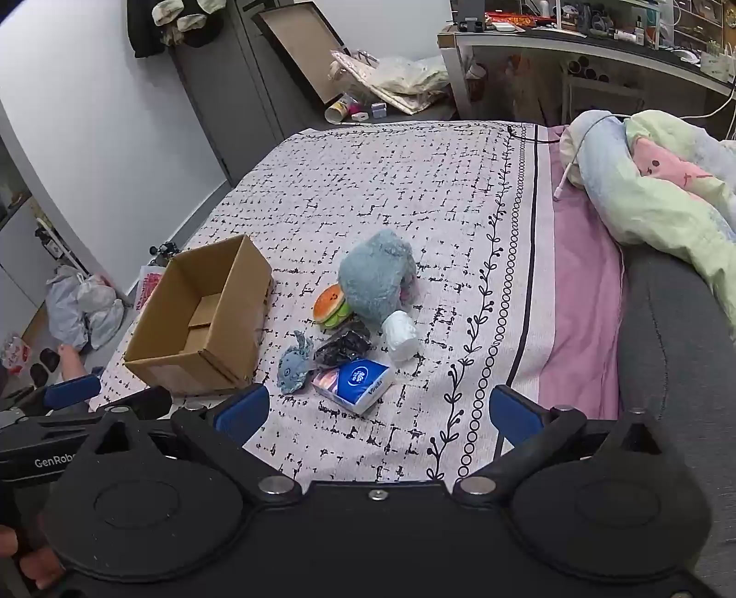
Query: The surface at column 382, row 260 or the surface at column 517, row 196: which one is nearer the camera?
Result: The surface at column 382, row 260
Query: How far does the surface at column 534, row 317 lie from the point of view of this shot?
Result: Approximately 36 centimetres
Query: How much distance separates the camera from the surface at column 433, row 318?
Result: Approximately 38 centimetres
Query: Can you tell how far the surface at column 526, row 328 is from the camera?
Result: Approximately 36 centimetres
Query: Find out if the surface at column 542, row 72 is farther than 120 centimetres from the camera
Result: No
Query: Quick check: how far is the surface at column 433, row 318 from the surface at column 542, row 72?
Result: Approximately 93 centimetres
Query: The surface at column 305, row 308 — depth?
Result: Approximately 44 centimetres
